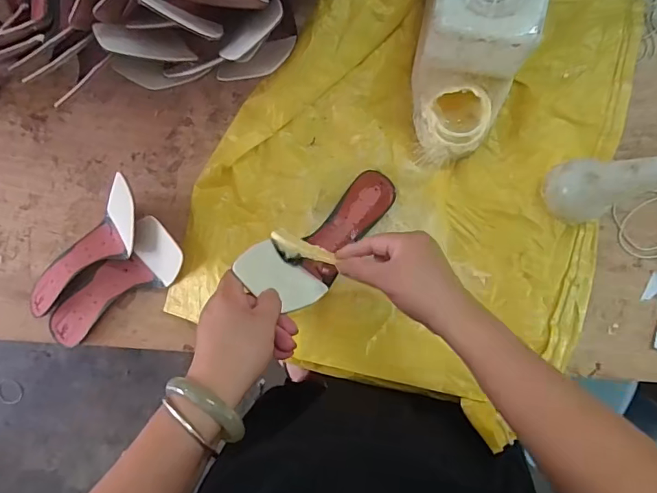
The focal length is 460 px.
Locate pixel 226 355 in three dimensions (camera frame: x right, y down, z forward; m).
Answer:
(-0.078, 0.083, 0.354)

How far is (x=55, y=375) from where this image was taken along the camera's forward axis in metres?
1.347

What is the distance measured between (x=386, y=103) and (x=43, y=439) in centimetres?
145.8

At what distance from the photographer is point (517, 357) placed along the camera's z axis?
358 millimetres

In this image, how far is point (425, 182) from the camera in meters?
0.556

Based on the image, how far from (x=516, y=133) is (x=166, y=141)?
42.9 cm

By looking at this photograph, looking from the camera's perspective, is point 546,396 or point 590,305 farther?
point 590,305

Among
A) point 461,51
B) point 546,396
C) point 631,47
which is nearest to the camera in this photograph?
point 546,396

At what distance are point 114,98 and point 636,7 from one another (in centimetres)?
63.3

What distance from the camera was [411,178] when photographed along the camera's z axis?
559 millimetres

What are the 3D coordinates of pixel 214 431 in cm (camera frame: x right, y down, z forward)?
(-8.3, 13.5, 33.6)

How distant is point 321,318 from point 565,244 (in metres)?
0.284

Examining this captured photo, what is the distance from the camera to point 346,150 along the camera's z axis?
56.2 centimetres

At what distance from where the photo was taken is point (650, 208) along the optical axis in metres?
0.545

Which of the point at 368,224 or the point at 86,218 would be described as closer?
the point at 368,224

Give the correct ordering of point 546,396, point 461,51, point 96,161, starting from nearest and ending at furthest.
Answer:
point 546,396, point 461,51, point 96,161

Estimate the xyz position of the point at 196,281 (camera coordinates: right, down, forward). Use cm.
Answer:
(-15.8, 4.2, 54.8)

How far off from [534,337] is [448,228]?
154mm

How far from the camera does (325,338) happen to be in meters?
0.535

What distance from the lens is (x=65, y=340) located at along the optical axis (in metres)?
0.597

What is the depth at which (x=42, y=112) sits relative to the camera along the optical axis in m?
0.600

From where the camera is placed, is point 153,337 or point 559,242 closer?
point 559,242

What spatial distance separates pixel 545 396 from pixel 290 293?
9.68 inches
